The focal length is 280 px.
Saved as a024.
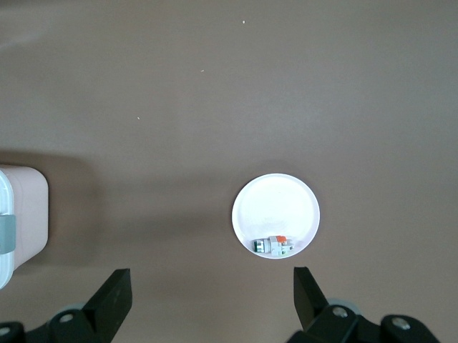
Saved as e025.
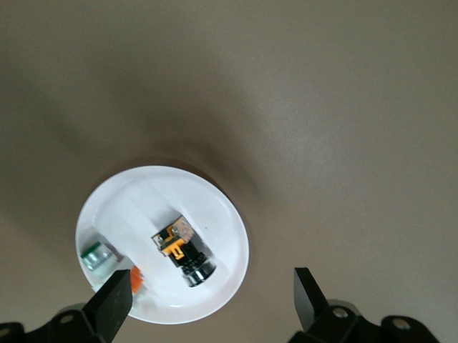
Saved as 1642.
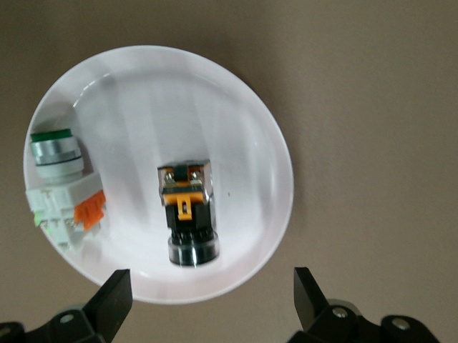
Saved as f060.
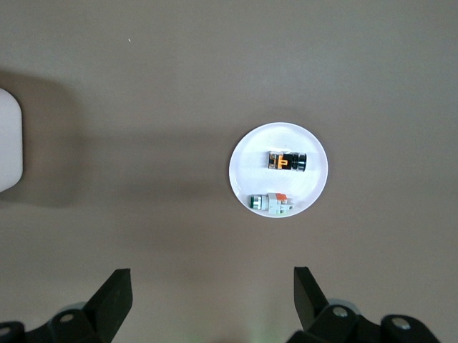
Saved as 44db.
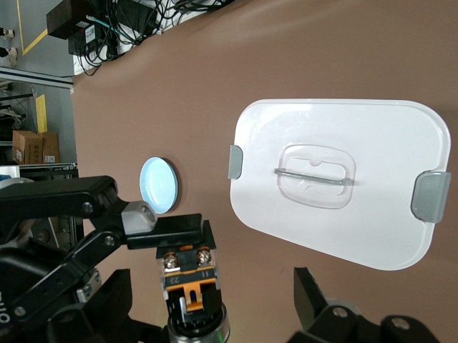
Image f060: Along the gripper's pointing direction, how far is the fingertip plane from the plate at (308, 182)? 374 millimetres.
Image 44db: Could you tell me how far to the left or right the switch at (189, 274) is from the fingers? 8 millimetres left.
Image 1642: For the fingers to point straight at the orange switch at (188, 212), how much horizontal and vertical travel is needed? 15 millimetres left, 34 millimetres up.
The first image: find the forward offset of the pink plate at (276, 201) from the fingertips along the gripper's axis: 426 millimetres.
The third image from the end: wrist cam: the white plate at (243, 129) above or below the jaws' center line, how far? 86 millimetres up.
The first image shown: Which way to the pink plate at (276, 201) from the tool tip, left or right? Right.
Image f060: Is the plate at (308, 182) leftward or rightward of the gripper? Right.
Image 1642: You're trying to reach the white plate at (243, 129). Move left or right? Right.
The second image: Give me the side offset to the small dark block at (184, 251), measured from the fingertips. 34 millimetres left.
